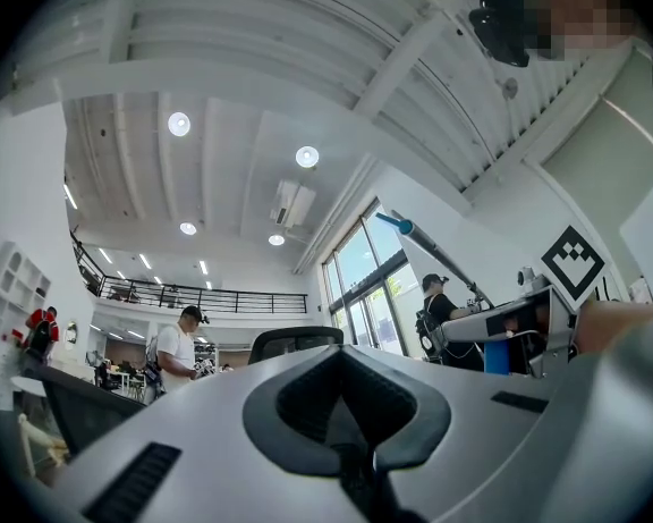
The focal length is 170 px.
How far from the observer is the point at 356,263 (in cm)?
459.0

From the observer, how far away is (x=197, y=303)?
14.880 ft

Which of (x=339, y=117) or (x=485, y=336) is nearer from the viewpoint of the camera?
(x=485, y=336)

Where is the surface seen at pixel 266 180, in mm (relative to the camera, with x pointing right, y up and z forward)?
(-1550, 2069, 4095)

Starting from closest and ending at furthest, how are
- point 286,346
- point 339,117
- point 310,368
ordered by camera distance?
point 310,368 → point 286,346 → point 339,117

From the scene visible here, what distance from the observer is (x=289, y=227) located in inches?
205.17

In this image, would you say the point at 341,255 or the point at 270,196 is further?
the point at 341,255

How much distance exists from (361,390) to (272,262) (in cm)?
648.6

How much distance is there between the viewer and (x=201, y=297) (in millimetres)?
4723

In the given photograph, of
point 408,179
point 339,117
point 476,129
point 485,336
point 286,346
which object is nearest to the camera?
point 485,336

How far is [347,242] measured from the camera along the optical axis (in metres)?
5.111

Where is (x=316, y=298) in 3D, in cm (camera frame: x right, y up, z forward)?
(-33.2, -126.2, 569.1)

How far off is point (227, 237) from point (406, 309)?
18.729 ft

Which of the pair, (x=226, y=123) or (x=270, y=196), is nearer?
(x=226, y=123)

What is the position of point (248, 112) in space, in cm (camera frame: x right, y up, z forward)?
(-168.4, 311.8, 280.4)

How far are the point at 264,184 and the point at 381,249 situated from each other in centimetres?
338.0

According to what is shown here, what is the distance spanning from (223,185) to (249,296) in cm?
349.2

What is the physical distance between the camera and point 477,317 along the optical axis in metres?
0.135

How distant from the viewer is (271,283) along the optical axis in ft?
19.375

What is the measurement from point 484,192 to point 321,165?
11.208 feet

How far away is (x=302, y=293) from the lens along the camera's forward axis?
6.247 meters

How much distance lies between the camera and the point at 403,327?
3.093 metres

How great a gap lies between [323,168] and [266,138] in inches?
58.48
